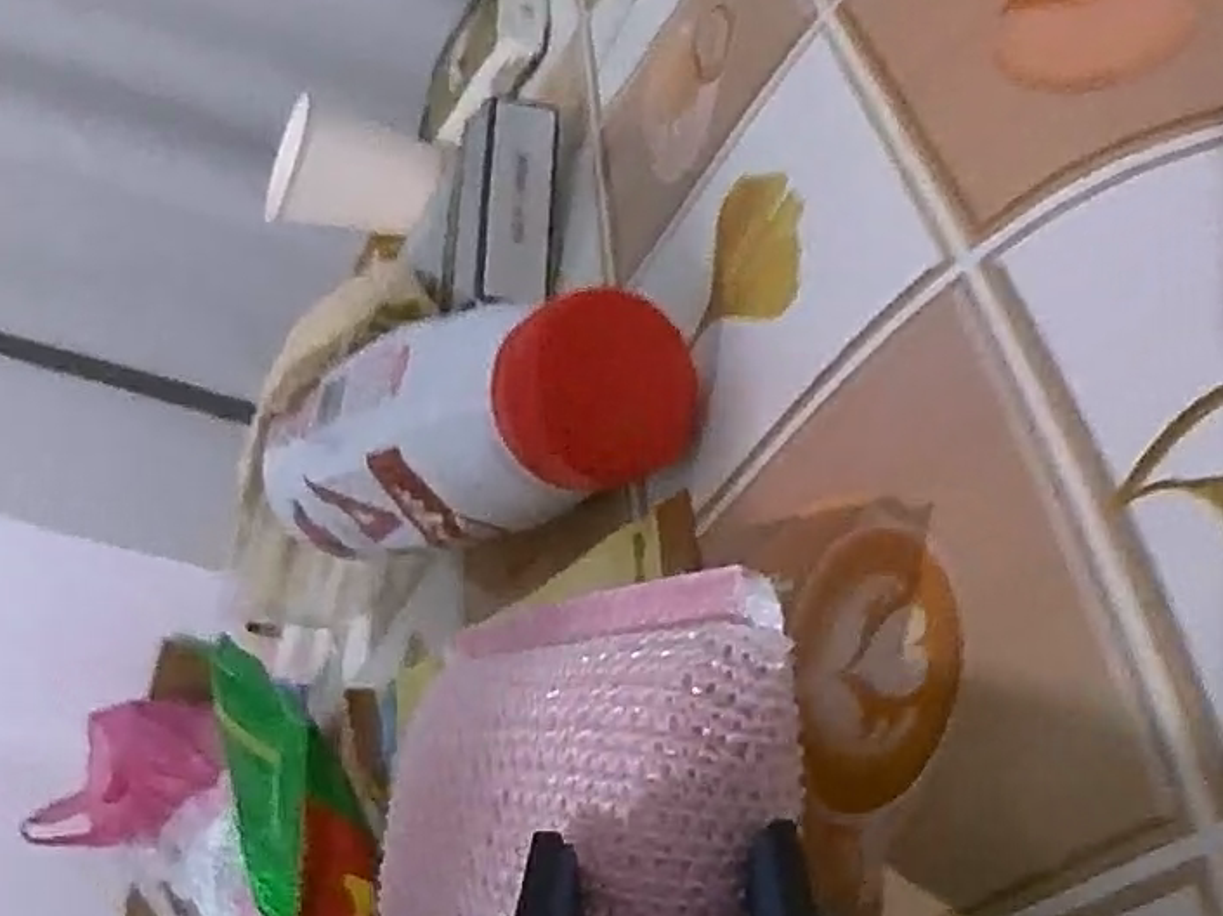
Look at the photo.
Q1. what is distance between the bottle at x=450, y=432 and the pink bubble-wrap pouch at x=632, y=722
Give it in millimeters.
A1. Best guess: 111 millimeters.

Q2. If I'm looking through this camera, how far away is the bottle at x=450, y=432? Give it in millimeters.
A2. 218 millimeters, roughly.

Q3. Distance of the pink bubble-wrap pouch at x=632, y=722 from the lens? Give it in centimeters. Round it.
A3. About 13 centimeters.

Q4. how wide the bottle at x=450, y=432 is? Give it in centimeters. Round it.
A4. Somewhere near 5 centimeters.

